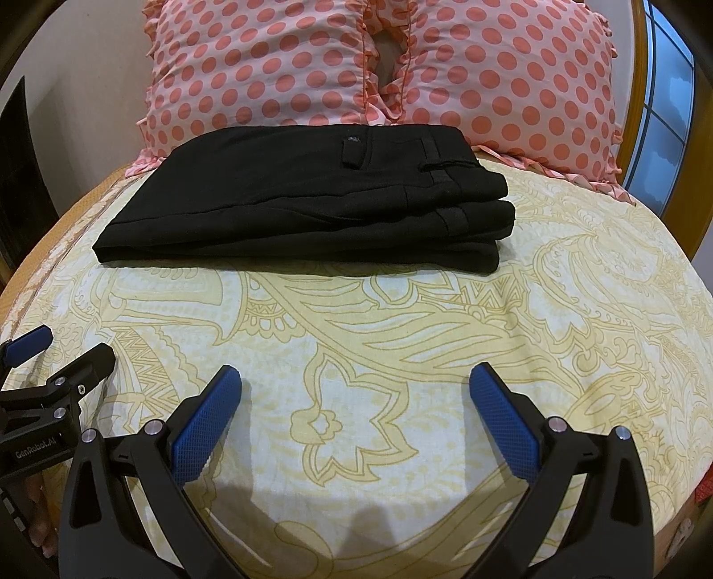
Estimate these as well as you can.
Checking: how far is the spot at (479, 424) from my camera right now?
9.7 cm
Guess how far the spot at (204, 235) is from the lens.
15.2 cm
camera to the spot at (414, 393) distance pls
10.8 cm
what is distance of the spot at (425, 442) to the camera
9.4 cm
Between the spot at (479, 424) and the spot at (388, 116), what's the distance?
40.2 cm
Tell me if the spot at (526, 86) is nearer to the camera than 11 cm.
no
